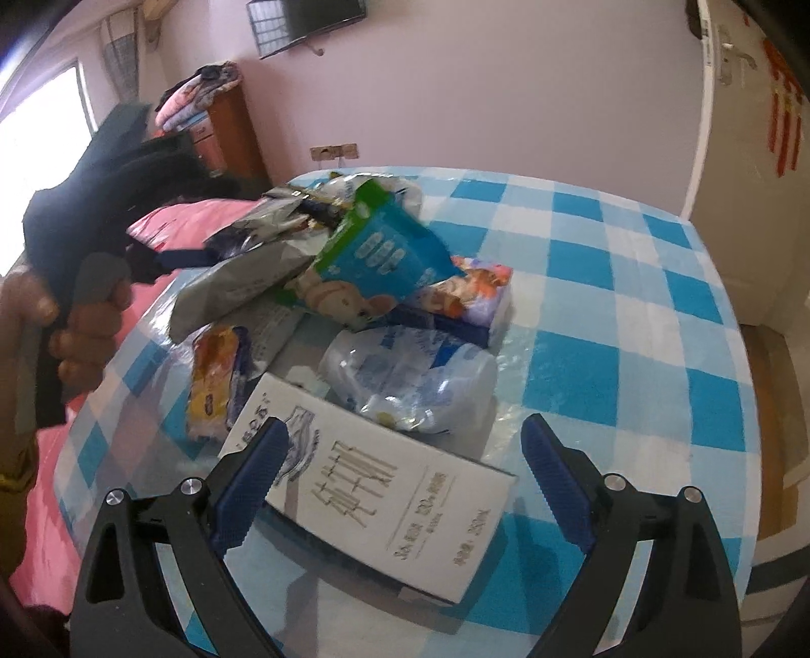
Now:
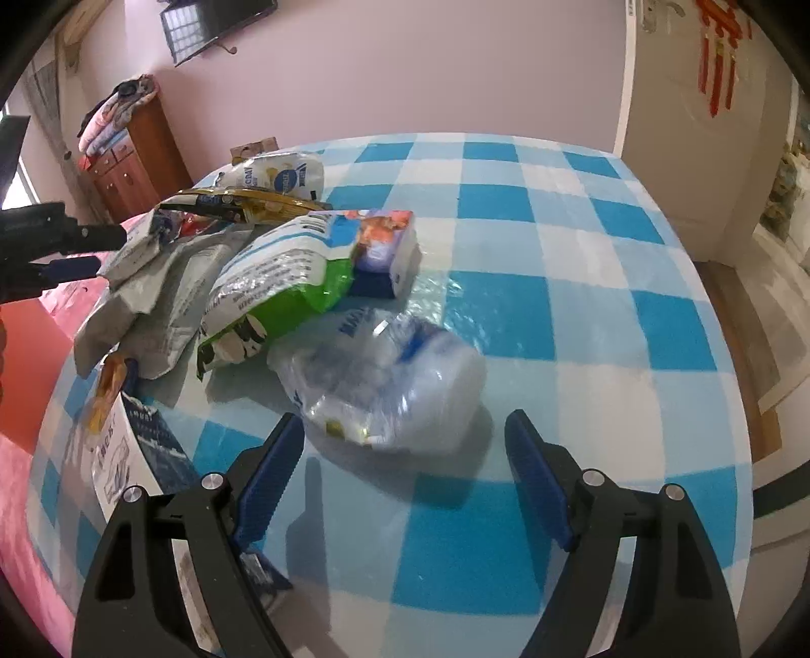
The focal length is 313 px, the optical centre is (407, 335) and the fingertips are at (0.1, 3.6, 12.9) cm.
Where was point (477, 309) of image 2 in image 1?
[556, 370]
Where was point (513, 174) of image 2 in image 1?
[598, 235]
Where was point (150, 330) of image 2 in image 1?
[245, 316]
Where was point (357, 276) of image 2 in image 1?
[460, 325]
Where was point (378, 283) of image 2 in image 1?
[477, 334]
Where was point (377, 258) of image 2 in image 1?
[481, 312]
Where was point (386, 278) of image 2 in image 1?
[485, 331]
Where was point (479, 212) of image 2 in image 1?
[566, 273]
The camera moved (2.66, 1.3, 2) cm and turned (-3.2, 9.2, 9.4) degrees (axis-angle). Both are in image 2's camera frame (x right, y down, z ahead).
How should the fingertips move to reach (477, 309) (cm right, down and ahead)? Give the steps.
In image 1: (556, 370)
Lens distortion: too large to triangulate
Estimated depth ≈ 17.2 cm
Right of the camera = (x − centre x) × depth ÷ focal length = (477 − 407) × 17.2 ÷ 313 = 3.8 cm
Down from the camera = (y − centre y) × depth ÷ focal length = (309 − 335) × 17.2 ÷ 313 = -1.4 cm
Offset = (right, down, depth) − fingertips = (3.8, -1.4, 17.2) − (0.1, 3.6, 12.9) = (3.7, -5.0, 4.3) cm
Between the fingers? no
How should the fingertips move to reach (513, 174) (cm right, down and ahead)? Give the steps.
In image 1: (598, 235)
Lens distortion: significant, but it mostly cancels in the depth
Without the rotation = (598, 235) rotated by (3.2, -9.2, -9.4) degrees = (519, 199)
Disparity in y = 199 − 174 = 25 px
Pixels from centre = 199 − 335 = -136 px
Depth = (focal length × move down − pixels from centre × move ahead) ÷ disparity = (313 × 1.3 − (-136) × 2) ÷ 25 = (406.9 − (-272)) ÷ 25 = 678.9 ÷ 25 = 27.2 cm
Right of the camera ≈ 10.7 cm
Down from the camera ≈ -16.2 cm
Offset = (right, down, depth) − fingertips = (10.7, -16.2, 27.2) − (0.1, 3.6, 12.9) = (10.6, -19.8, 14.3) cm
Between the fingers? no
